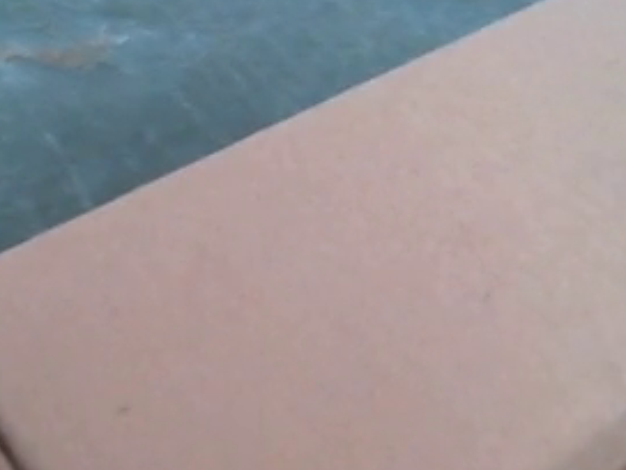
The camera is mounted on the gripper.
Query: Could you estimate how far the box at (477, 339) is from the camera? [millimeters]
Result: 87 mm.
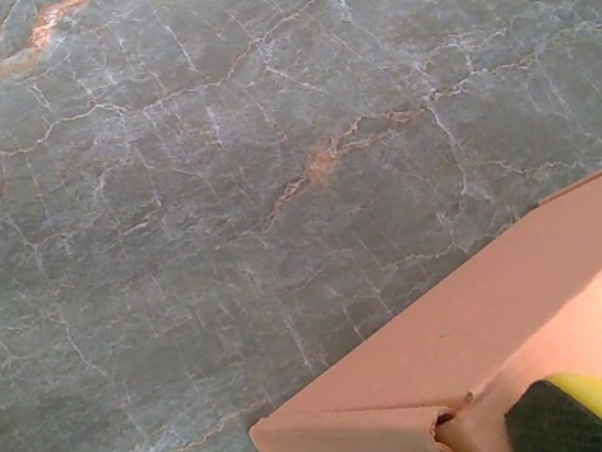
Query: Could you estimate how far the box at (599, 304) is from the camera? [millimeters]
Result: 135 mm.
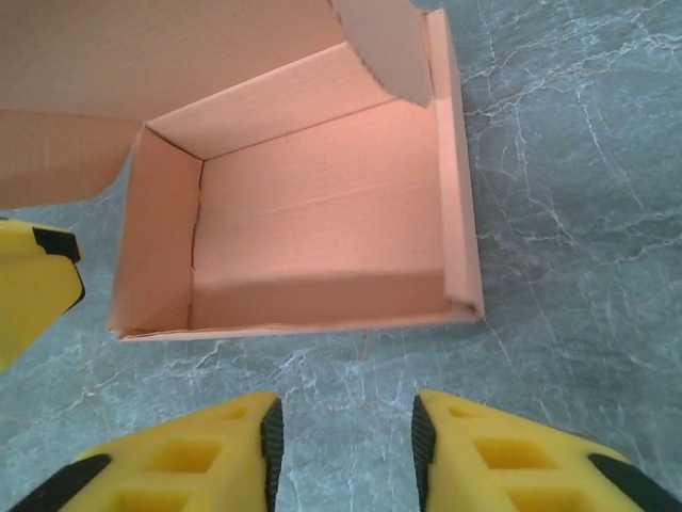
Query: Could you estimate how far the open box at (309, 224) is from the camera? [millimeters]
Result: 187 mm.
